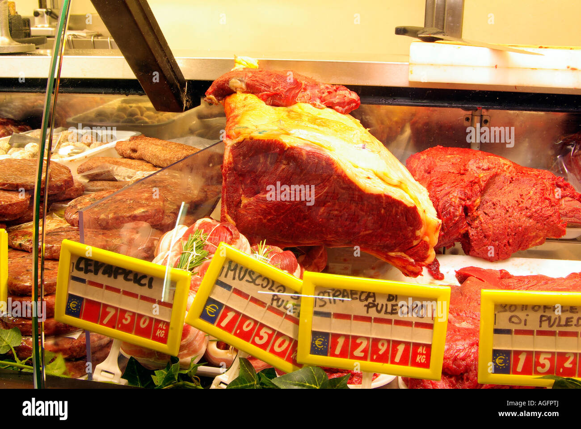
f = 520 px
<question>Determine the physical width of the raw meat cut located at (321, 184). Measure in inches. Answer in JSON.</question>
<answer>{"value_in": 8.5}</answer>
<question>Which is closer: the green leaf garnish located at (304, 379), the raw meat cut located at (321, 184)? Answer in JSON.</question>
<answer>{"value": "green leaf garnish"}</answer>
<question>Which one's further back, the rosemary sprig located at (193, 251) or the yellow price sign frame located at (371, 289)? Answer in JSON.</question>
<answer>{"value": "rosemary sprig"}</answer>
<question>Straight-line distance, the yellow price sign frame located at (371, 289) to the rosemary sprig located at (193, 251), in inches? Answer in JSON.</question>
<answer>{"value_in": 10.3}</answer>
